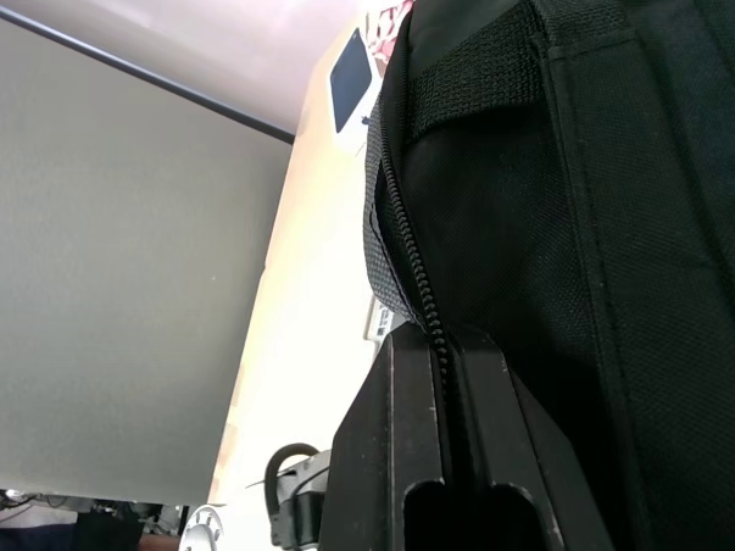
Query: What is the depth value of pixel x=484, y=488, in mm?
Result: 60
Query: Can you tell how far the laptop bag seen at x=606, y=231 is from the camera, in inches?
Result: 3.6
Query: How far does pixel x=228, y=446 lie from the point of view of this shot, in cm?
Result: 59.8
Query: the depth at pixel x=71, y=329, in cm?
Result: 70.1
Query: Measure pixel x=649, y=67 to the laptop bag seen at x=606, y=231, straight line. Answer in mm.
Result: 45
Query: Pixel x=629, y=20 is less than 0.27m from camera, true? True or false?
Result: true
